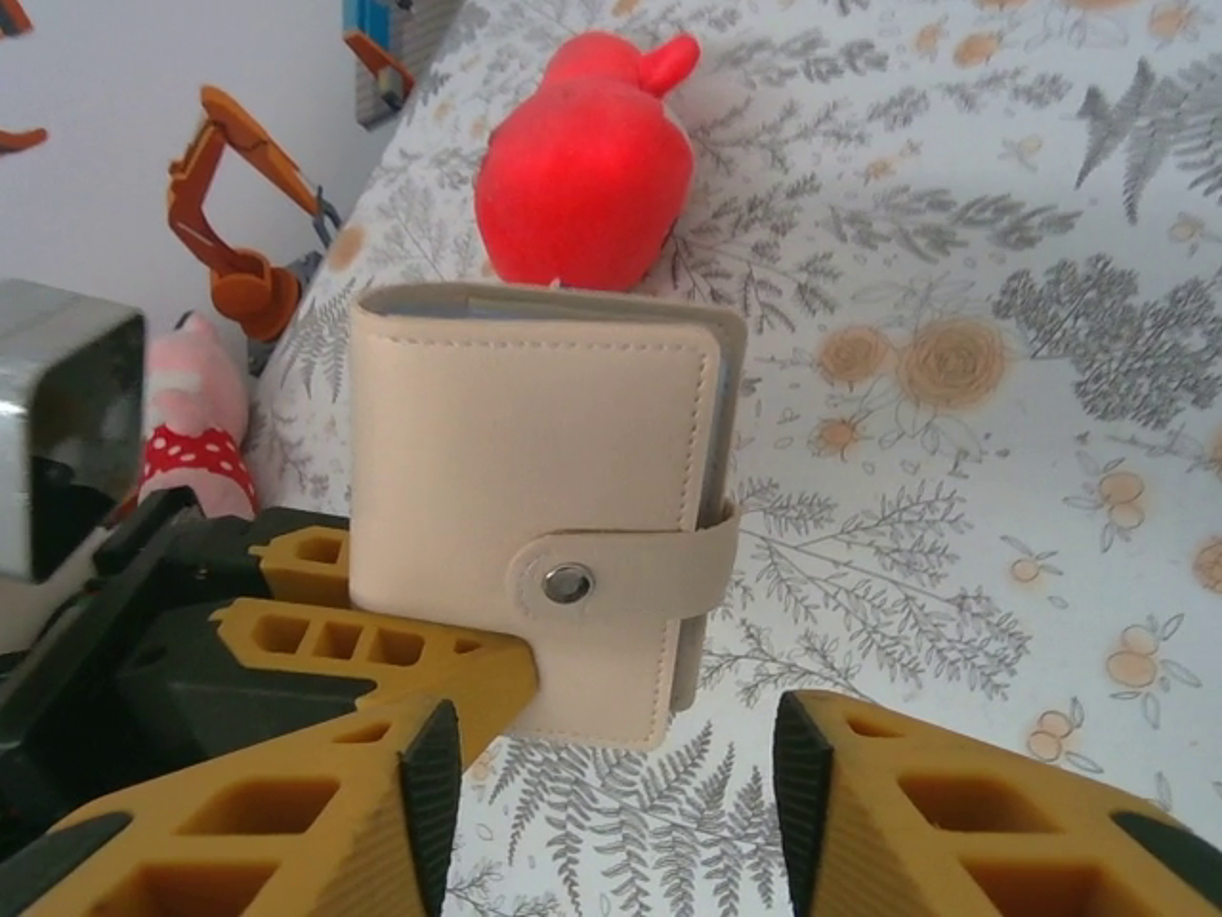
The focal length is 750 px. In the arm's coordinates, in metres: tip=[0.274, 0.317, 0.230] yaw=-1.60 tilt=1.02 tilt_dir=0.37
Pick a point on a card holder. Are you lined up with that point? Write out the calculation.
Card holder: at (526, 461)
Spot straight below the gripper: (948, 780)
Error right in the image ≈ -0.028 m
Error up in the image ≈ 0.050 m
Image right, in the arm's axes = (cos(yaw), sin(yaw)) = (cos(-1.60), sin(-1.60)) = (-0.029, -1.000)
Image up, in the arm's axes = (-sin(yaw), cos(yaw)) = (1.000, -0.029)
Move = error right × image right + error up × image up = -0.028 × (-0.029, -1.000) + 0.050 × (1.000, -0.029) = (0.051, 0.027) m
New position = tip + move = (0.274, 0.317) + (0.051, 0.027) = (0.325, 0.344) m
Distance to move = √(0.051² + 0.027²) = 0.058 m
Lined up (within 0.02 m)? 0.058 ≥ 0.02, so no
